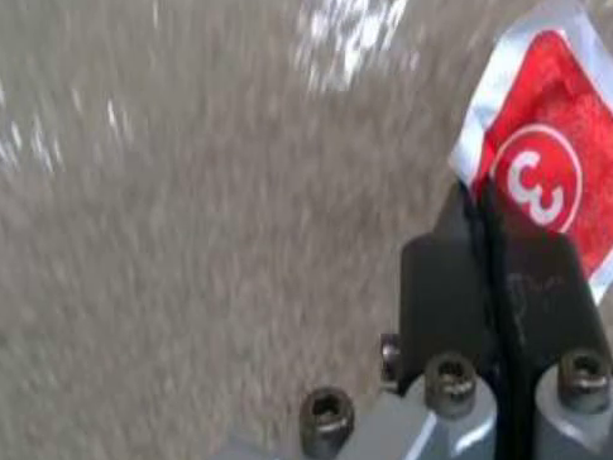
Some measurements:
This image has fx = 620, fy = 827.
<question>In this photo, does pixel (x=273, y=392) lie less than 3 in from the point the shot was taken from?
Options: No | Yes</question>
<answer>No</answer>
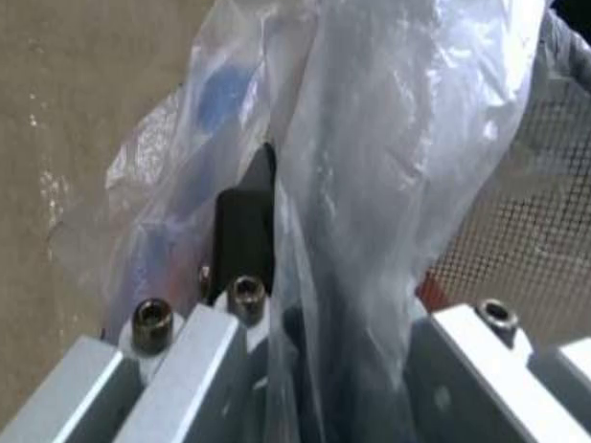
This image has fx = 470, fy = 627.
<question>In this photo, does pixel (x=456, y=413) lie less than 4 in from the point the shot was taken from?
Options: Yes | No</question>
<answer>Yes</answer>
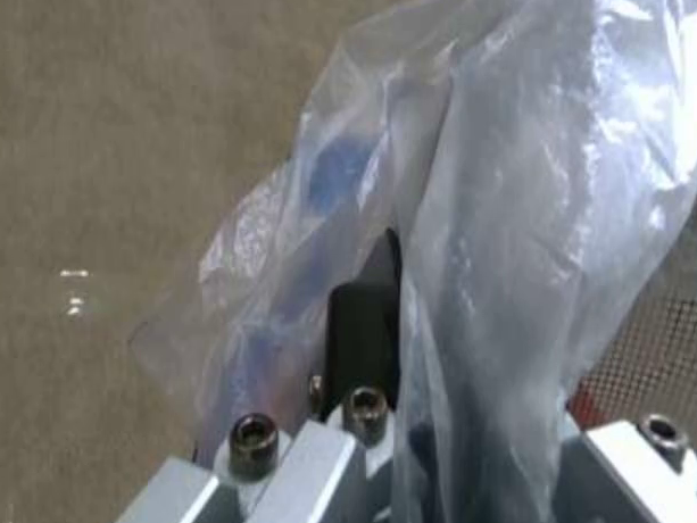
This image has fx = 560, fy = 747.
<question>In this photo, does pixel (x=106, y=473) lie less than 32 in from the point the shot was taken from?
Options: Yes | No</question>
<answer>Yes</answer>
